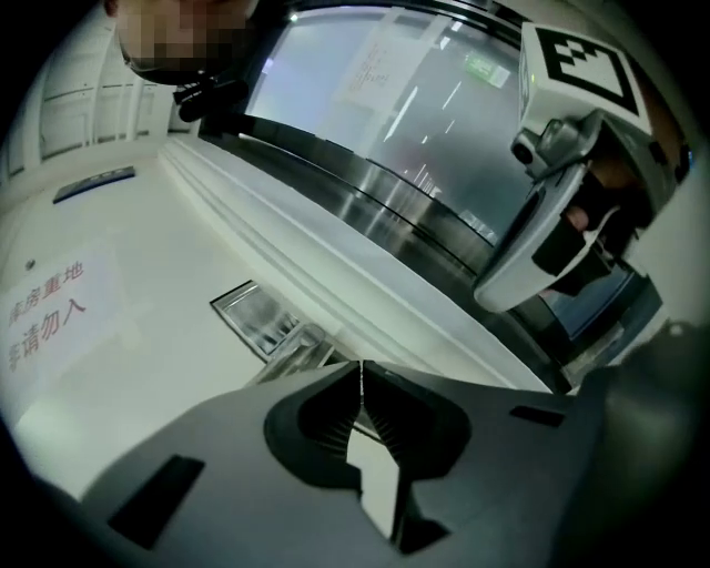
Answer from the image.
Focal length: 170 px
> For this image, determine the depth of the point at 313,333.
~151 mm
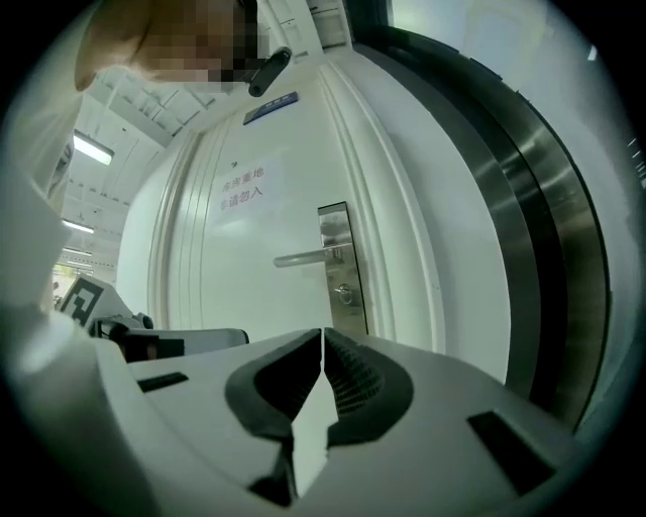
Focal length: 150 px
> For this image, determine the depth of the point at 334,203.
~348 mm
